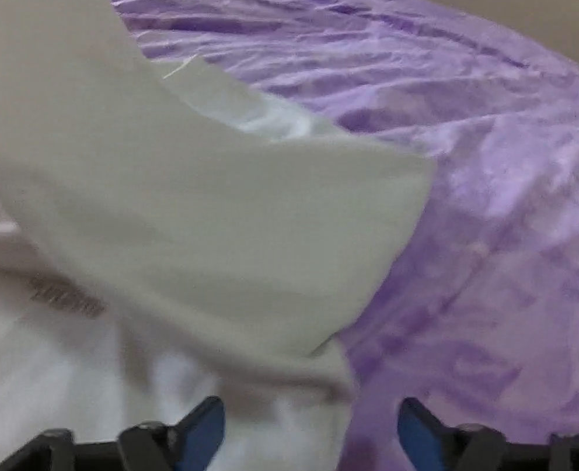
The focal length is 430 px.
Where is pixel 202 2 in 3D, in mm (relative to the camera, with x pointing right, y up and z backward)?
(-119, 320, -531)

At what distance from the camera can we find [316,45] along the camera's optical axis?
516 mm

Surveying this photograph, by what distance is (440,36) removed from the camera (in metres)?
0.653

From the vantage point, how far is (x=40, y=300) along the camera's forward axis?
0.613ft

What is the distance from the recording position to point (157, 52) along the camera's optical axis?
40.7 centimetres

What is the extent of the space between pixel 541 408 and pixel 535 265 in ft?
0.348

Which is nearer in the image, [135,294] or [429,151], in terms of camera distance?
[135,294]

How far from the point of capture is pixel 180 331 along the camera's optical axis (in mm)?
149

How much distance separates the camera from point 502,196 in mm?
307

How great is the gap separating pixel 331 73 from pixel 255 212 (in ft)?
0.949

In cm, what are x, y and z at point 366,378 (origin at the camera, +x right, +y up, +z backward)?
(3.4, -6.3, -18.5)

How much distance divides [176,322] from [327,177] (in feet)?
0.337

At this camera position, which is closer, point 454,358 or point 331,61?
point 454,358

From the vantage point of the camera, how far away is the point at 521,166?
0.353m

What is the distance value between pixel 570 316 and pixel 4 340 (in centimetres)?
31.6

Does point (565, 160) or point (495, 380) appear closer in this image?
point (495, 380)

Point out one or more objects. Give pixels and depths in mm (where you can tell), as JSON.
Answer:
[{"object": "white small garment", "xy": [132, 188]}, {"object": "purple bedspread", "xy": [553, 200], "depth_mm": 319}]

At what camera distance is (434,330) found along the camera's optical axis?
210 millimetres
